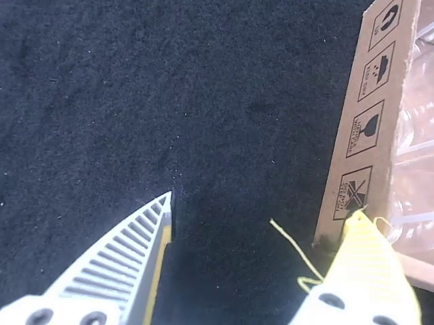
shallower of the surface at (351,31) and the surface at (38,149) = The surface at (38,149).
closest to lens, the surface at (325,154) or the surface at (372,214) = The surface at (372,214).
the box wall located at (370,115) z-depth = 14.6 centimetres.
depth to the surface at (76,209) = 14.5 centimetres.
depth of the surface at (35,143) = 14.9 centimetres.
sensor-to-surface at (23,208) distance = 14.2 centimetres.
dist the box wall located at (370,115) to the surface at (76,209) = 14.5 centimetres.
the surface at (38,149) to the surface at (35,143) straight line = 0.3 centimetres.
